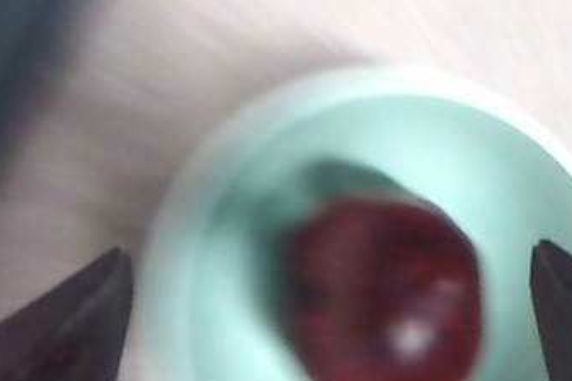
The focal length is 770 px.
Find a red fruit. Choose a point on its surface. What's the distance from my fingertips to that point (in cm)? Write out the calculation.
Where the fingertips would meet: at (340, 266), depth ≈ 12.3 cm
Red fruit: at (383, 301), depth ≈ 19.2 cm
Ahead = object depth − fingertip depth = 19.2 − 12.3 = 6.9 cm
Right of the fingertips ≈ 1.1 cm
Down from the fingertips ≈ 2.5 cm
Total distance = √(ahead² + right² + down²) = √(6.9² + 1.1² + 2.5²) = 7.4 cm
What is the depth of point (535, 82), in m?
0.27
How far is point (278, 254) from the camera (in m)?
0.24
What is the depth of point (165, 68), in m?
0.27
